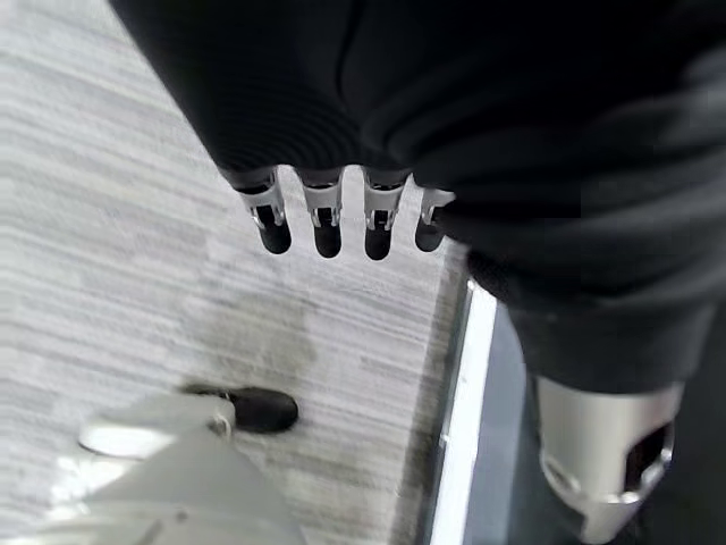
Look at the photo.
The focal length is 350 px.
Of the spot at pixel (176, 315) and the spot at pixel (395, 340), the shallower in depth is the spot at pixel (176, 315).
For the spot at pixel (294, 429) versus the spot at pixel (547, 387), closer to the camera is the spot at pixel (547, 387).
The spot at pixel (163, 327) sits 21 inches from the camera.
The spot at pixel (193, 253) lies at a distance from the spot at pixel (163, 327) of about 5 inches.
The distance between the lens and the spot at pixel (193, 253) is 22 inches.
